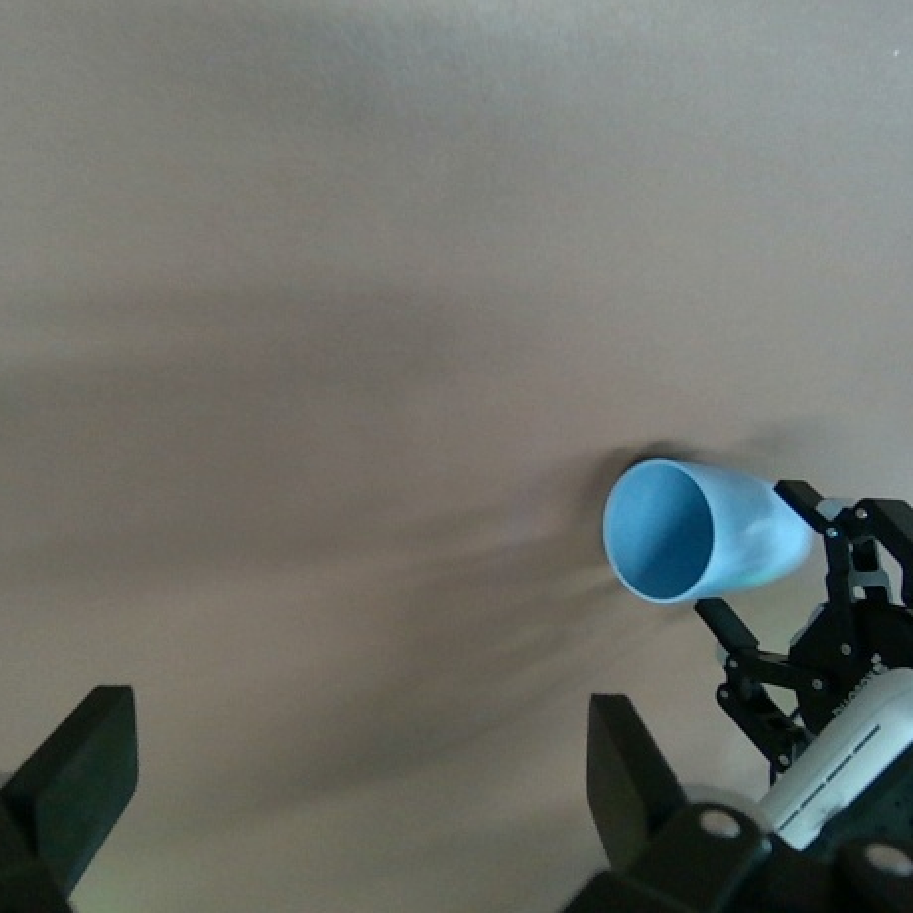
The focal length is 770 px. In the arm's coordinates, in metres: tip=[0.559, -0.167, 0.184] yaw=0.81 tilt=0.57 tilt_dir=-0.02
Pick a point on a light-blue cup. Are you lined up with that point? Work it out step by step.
Light-blue cup: pixel (693, 530)
Where the gripper would land: (200, 398)
Gap right in the image ≈ 0.271 m
Gap up in the image ≈ -0.135 m
Image right, in the arm's axes = (cos(yaw), sin(yaw)) = (cos(0.81), sin(0.81)) = (0.689, 0.724)
Image up, in the arm's axes = (-sin(yaw), cos(yaw)) = (-0.724, 0.689)
Move = gap right · image right + gap up · image up = 0.271 · (0.689, 0.724) + (-0.135) · (-0.724, 0.689) = (0.284, 0.103) m
Goal = tip + move = (0.559, -0.167) + (0.284, 0.103) = (0.843, -0.064) m
Distance to move = √(0.284² + 0.103²) = 0.302 m
Lined up (within 0.02 m)? 0.302 ≥ 0.02, so no
